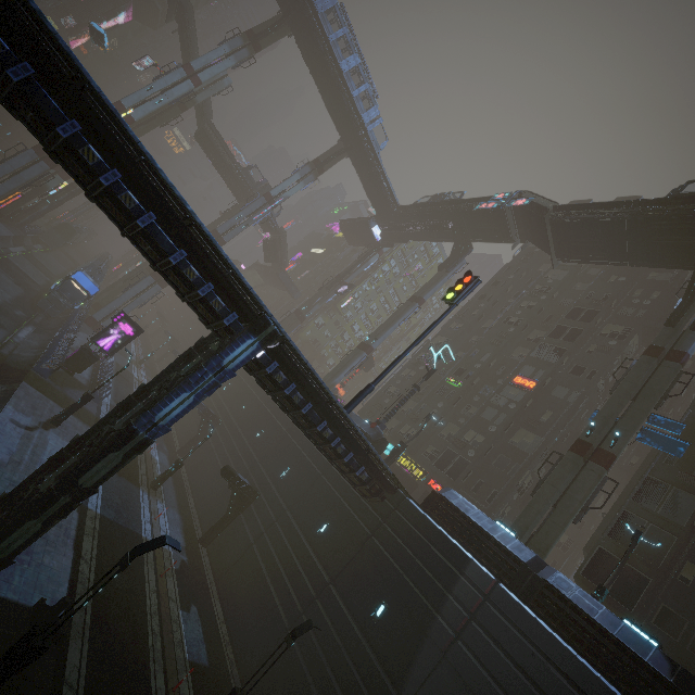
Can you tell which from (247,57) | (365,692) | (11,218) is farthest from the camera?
(11,218)

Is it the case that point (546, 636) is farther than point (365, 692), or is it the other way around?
point (365, 692)

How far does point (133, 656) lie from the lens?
13102 millimetres

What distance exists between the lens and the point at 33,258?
48156 mm

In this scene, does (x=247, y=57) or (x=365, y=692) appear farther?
(x=247, y=57)

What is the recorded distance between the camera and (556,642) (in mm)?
12727

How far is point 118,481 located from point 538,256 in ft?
170

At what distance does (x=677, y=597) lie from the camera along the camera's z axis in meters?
19.7

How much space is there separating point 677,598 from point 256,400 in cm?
3296

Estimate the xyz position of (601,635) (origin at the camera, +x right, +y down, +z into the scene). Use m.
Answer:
(9.29, 10.57, 12.73)

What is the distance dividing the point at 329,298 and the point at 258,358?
1725 inches

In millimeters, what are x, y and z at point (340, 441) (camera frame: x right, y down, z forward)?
(-365, 4857, 17969)

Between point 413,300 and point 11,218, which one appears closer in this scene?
point 413,300

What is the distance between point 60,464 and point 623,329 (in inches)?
1734

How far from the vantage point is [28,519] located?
11156mm

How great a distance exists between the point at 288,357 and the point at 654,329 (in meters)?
36.7

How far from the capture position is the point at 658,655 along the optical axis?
12.0 m

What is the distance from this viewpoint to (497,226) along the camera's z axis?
3956 centimetres

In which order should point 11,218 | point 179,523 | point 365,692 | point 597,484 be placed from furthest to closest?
point 11,218 > point 179,523 > point 597,484 > point 365,692

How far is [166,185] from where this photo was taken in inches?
431

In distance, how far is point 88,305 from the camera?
147 feet

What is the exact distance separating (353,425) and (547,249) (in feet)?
95.2

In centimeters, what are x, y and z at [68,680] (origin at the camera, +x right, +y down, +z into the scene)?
(-855, 1021, 1066)
